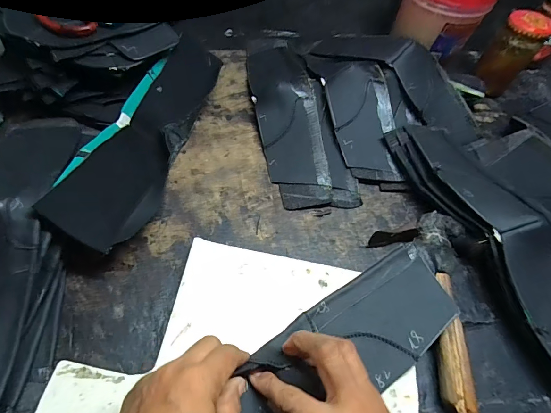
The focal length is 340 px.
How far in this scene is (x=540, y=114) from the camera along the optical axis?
0.559 metres

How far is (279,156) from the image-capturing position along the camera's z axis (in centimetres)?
44.1

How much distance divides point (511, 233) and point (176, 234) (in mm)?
340

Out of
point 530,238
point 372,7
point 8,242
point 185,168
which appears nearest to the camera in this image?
point 8,242

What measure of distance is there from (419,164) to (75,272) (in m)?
0.409

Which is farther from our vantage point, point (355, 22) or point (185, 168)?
point (355, 22)

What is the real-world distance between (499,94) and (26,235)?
67.4 cm

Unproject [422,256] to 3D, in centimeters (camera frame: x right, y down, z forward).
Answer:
(14.1, 4.8, 34.3)

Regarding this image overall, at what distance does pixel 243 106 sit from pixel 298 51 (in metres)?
0.160

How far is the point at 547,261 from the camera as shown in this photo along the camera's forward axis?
36.0cm

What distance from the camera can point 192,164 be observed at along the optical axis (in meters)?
0.425

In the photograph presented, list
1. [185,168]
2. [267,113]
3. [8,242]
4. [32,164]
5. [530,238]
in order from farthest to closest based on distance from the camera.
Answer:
[267,113] > [185,168] > [530,238] > [32,164] > [8,242]

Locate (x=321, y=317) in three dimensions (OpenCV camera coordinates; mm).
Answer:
(40, 101, 311)

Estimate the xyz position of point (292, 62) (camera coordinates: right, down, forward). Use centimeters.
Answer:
(2.5, -22.8, 53.8)

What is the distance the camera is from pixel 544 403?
32.9cm

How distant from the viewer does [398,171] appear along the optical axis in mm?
442

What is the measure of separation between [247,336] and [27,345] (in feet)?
0.624

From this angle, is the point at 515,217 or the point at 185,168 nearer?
the point at 515,217

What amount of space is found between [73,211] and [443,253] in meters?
0.366

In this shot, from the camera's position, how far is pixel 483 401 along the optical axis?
1.056 ft

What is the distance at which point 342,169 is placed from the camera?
0.439 m

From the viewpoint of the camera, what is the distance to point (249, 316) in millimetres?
309

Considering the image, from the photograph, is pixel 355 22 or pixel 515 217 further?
pixel 355 22
